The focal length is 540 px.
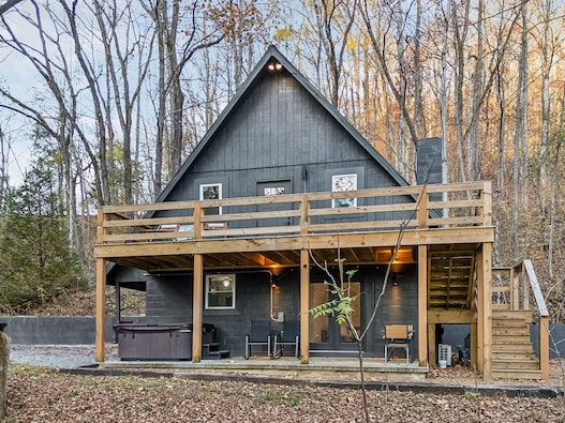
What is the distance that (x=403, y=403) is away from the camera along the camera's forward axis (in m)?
8.39

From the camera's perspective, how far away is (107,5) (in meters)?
22.4

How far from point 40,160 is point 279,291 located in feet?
44.5

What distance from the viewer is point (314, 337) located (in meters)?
13.1

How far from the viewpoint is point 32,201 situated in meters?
20.8

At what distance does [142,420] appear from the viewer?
7.91 meters

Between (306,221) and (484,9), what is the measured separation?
13.2 m

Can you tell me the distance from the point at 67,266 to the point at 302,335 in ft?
43.1

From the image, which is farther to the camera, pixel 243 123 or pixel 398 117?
pixel 398 117

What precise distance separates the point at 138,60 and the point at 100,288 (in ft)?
48.4

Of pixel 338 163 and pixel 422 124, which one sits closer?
pixel 338 163

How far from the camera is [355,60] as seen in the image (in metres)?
27.3

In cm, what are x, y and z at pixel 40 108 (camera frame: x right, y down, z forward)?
(-1188, -505, 2650)

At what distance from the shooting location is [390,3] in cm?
1898

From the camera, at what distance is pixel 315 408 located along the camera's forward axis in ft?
27.3

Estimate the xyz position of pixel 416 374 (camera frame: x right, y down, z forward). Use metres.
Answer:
(2.48, 3.02, 10.10)

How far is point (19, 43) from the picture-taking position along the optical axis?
20470 millimetres

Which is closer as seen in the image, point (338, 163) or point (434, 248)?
point (434, 248)

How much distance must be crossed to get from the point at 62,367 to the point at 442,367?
25.9 feet

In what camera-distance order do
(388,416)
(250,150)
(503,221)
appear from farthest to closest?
(503,221), (250,150), (388,416)

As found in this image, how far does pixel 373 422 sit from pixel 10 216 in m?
17.2

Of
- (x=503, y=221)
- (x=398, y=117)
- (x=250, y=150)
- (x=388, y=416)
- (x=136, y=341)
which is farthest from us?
(x=398, y=117)

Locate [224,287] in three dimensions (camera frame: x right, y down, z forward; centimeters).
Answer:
(-150, 197, 1405)
